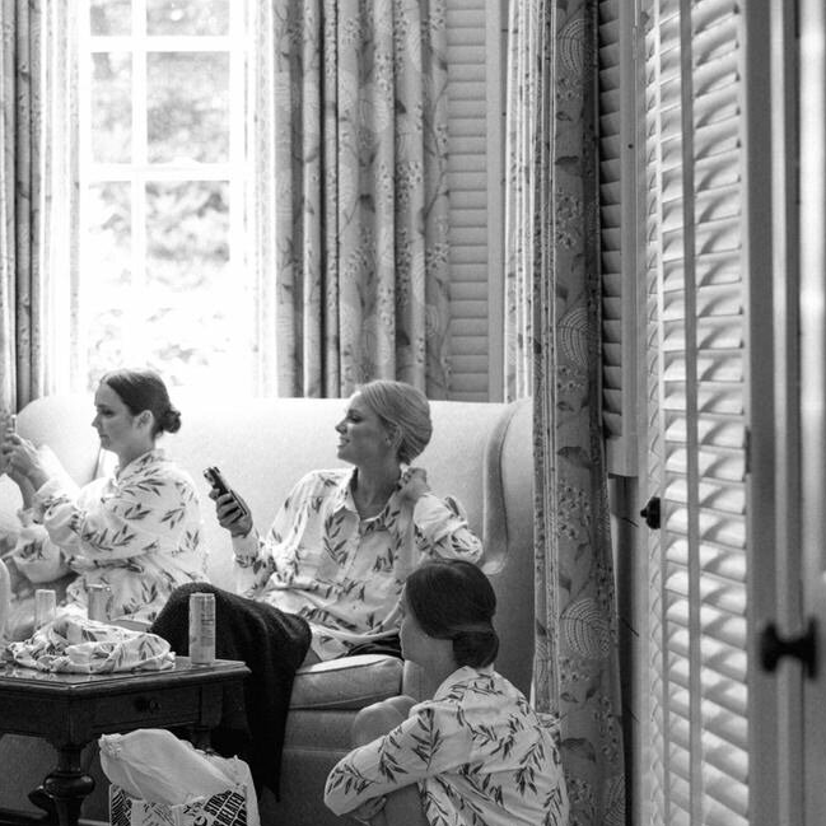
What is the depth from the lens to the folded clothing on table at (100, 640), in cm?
484.0
